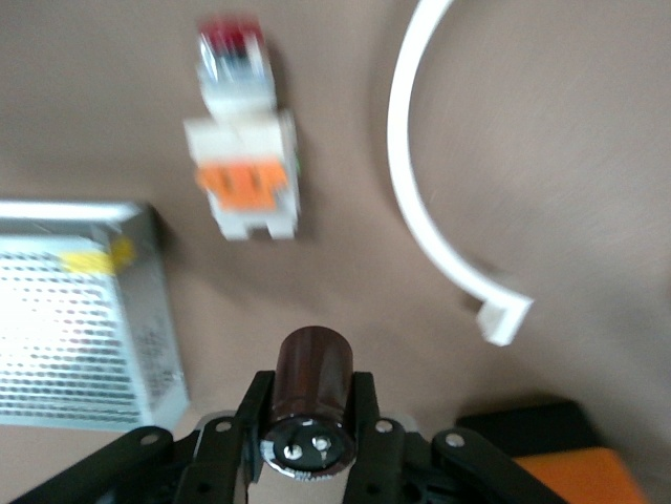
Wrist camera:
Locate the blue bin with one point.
not in frame
Find a capacitor. Give the pixel, then the depth in centimeters.
(312, 368), 13.6 cm
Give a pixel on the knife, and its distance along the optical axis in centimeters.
can't see any knife
